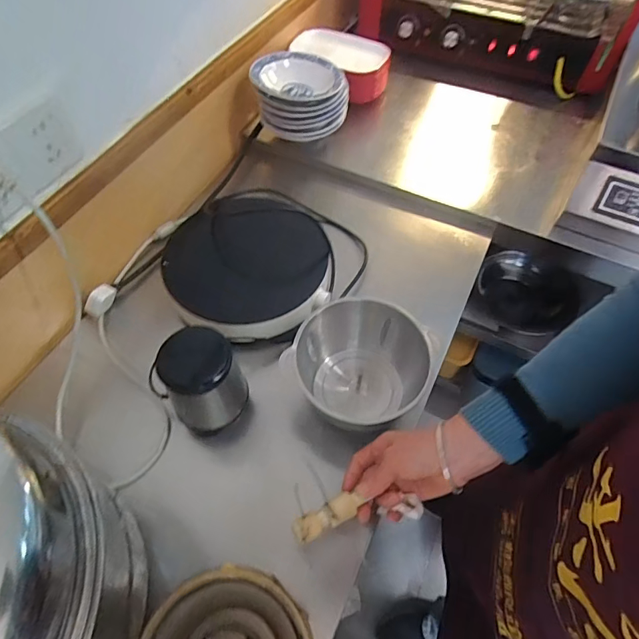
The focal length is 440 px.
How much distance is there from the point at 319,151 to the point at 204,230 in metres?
0.310

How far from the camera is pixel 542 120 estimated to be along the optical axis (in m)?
0.957

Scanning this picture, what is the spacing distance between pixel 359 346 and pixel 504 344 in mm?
595

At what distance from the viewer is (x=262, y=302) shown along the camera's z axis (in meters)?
0.764

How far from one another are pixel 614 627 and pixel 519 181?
2.441ft

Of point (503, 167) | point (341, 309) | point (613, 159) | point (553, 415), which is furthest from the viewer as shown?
point (503, 167)

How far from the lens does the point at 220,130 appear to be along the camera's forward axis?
0.944 metres

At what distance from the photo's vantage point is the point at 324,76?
833 millimetres

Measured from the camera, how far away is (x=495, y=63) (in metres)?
0.977

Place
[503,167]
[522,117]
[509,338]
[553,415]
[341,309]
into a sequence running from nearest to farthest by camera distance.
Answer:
[553,415]
[341,309]
[503,167]
[522,117]
[509,338]

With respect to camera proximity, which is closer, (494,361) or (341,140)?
(341,140)

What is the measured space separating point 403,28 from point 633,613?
1146 millimetres

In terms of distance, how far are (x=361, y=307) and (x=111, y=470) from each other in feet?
1.446

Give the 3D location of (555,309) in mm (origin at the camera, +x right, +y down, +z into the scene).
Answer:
(561, -23, 1050)

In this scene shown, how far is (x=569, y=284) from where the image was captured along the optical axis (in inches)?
40.69

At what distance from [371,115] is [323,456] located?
683 mm

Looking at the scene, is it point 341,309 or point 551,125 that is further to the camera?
point 551,125

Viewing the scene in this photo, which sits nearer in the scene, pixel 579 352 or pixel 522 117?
pixel 579 352

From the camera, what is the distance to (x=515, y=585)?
459mm

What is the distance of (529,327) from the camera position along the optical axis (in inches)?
42.15

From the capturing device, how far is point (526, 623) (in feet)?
1.424

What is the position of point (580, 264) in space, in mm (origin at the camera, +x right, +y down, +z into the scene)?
(455, -96, 771)

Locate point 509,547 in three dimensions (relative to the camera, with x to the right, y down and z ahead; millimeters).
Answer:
(217, 259, 503)
